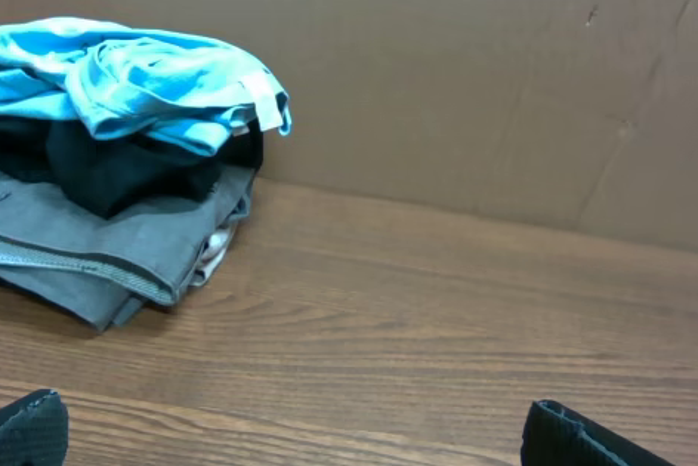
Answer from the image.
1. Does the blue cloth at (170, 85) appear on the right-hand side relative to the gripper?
No
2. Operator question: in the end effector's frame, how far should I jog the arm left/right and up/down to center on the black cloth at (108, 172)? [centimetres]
Move the gripper 12.9 cm left and 2.5 cm down.
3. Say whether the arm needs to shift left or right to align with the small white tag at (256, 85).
Pretty sure it's left.
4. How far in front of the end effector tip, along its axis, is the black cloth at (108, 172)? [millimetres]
245 mm.
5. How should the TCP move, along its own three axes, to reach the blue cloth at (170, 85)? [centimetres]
The hand-frame displacement from the fingertips to the blue cloth at (170, 85) is 9.1 cm left, 2.6 cm up and 28.5 cm forward.
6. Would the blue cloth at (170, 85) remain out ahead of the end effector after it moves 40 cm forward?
No
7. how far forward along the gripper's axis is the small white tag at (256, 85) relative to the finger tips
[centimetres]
Still 32.9 cm.
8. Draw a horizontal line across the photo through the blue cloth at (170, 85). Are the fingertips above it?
No.
